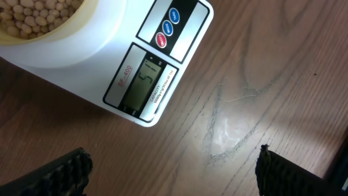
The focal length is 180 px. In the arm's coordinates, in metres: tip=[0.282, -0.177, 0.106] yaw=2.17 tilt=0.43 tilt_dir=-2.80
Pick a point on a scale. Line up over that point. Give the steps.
Scale: at (135, 59)
Going straight down, the gripper lands at: (163, 122)
Offset right in the picture ≈ -0.029 m
Offset up in the picture ≈ 0.069 m
Picture right, in the arm's axes = (cos(yaw), sin(yaw)) = (cos(2.17), sin(2.17)) = (-0.564, 0.826)
Picture up, in the arm's axes = (-sin(yaw), cos(yaw)) = (-0.826, -0.564)
Move = offset right × picture right + offset up × picture up = -0.029 × (-0.564, 0.826) + 0.069 × (-0.826, -0.564) = (-0.041, -0.063) m
Target = tip + move = (0.282, -0.177) + (-0.041, -0.063) = (0.241, -0.240) m
Length of the move = √((-0.041)² + (-0.063)²) = 0.075 m
Already lined up (within 0.02 m)? 0.075 ≥ 0.02, so no
